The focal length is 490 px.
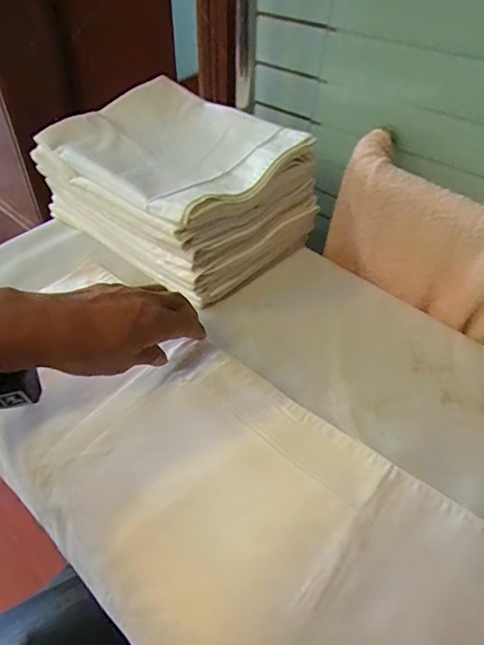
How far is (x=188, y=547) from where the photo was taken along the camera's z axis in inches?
14.43

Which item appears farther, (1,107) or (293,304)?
(1,107)

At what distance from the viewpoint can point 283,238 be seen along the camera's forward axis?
585 millimetres

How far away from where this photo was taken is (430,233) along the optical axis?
49.5cm

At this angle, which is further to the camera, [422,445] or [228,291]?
[228,291]

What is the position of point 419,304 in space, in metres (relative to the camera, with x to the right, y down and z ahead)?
(0.209, -0.022, 0.574)

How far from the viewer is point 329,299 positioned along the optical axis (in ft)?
1.844

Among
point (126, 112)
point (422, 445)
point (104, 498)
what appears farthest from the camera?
point (126, 112)

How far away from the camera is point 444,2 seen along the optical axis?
67.2 centimetres

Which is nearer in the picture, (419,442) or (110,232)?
(419,442)

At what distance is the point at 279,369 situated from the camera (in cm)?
49.3

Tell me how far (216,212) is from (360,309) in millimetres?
197

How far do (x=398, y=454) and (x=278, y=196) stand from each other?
11.97 inches

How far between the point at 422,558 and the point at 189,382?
241mm

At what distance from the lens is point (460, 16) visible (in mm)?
712

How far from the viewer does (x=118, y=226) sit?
0.552 metres

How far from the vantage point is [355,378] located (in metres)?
0.485

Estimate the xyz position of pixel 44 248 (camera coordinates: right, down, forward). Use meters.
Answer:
(-0.247, -0.092, 0.611)

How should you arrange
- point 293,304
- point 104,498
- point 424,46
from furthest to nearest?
point 424,46 > point 293,304 > point 104,498

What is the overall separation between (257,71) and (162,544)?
533 millimetres

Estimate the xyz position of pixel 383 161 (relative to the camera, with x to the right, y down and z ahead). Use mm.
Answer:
(146, -167, 506)

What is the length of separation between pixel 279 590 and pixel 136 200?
38.0 centimetres

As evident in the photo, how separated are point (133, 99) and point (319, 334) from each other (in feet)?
1.323
